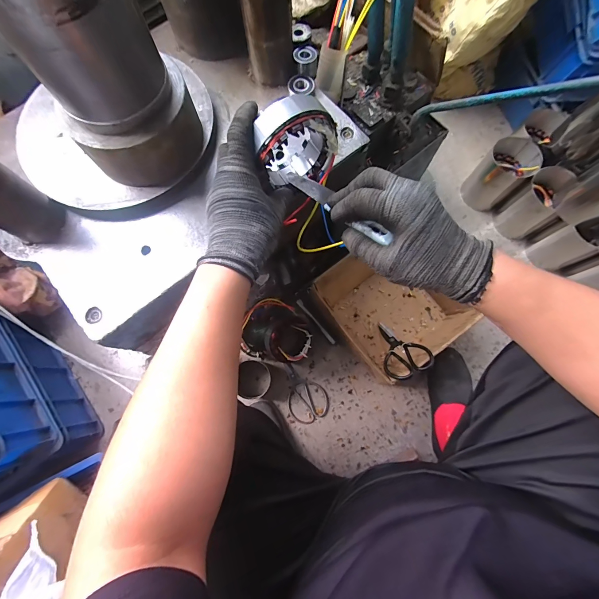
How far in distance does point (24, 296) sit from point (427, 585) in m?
0.947

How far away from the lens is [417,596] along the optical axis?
0.234 meters

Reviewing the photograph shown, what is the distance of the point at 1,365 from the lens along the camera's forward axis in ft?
2.082

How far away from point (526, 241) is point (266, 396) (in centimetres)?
87.5

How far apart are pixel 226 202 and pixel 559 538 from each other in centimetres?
43.6

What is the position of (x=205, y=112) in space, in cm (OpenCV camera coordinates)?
(-13.2, -26.3, 43.2)

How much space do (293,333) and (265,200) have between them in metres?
0.487

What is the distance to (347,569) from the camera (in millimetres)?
255

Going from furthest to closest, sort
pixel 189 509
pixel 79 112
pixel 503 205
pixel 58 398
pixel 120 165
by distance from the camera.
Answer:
pixel 503 205 > pixel 58 398 > pixel 120 165 > pixel 79 112 > pixel 189 509

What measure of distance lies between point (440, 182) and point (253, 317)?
705 mm

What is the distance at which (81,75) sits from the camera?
11.23 inches

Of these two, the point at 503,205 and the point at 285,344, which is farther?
the point at 503,205

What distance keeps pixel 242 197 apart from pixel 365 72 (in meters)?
0.425

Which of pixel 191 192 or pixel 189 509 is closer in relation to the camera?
pixel 189 509

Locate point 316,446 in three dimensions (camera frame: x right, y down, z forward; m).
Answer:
(0.042, 0.365, 0.762)

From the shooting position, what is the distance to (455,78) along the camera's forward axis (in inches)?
37.19

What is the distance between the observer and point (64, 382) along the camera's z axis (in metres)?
0.774

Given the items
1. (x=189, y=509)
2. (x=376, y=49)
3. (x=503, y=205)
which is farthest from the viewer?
(x=503, y=205)

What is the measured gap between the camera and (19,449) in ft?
1.811

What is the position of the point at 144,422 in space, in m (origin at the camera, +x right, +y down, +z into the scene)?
(-0.127, 0.100, 0.251)

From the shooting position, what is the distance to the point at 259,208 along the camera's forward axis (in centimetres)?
32.0

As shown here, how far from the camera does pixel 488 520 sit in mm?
265

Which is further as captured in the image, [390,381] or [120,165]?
[390,381]
